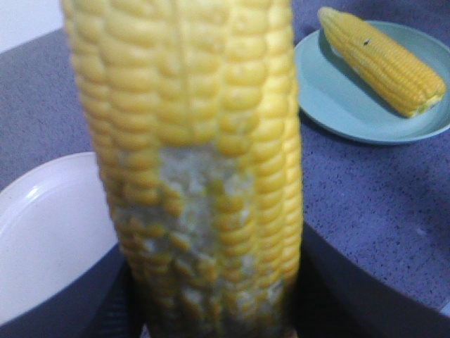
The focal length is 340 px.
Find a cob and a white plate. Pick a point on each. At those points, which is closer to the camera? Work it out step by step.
Cob: at (186, 84), depth ~ 6.5 cm
White plate: at (57, 230), depth ~ 33.9 cm
Compare the depths: 6.5 < 33.9
Answer: cob
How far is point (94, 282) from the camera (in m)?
0.079
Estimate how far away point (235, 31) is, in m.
0.063
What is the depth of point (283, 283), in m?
0.088
